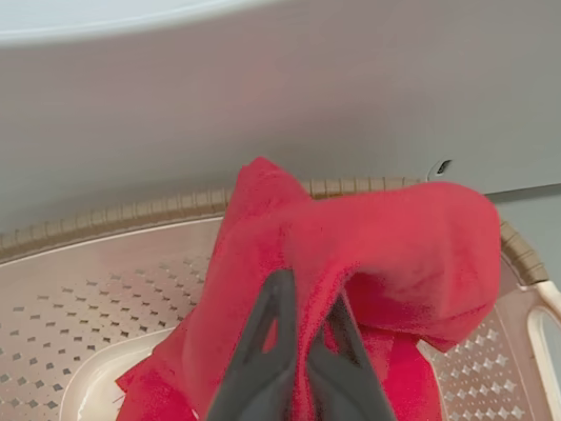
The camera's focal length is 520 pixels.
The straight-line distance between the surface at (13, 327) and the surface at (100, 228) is 8cm.
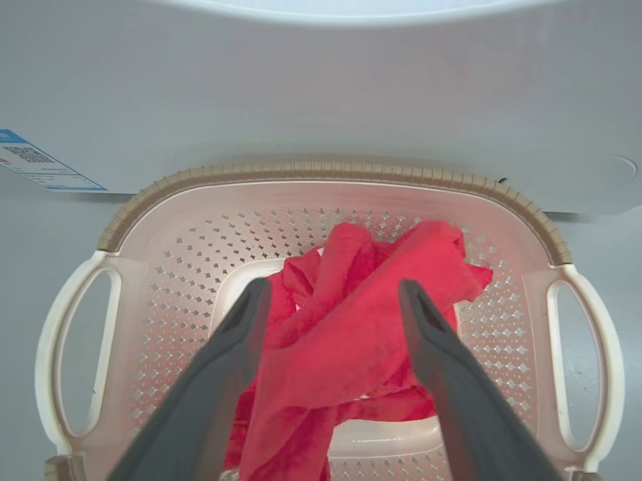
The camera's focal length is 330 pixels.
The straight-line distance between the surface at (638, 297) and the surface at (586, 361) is 11cm.
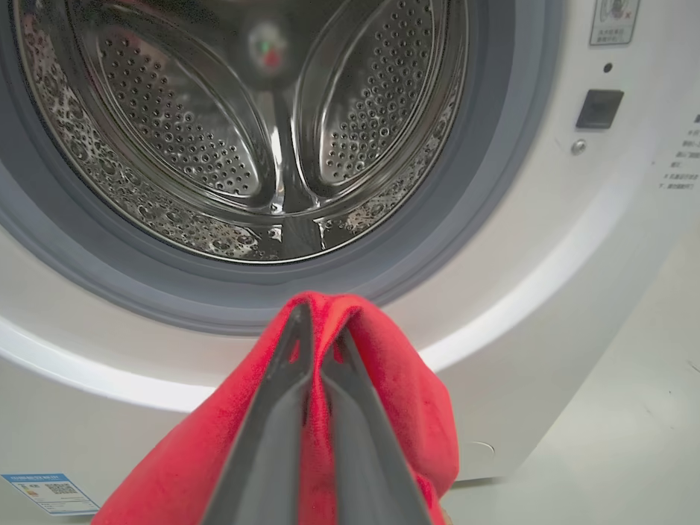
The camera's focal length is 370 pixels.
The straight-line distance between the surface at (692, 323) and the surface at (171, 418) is 98cm.
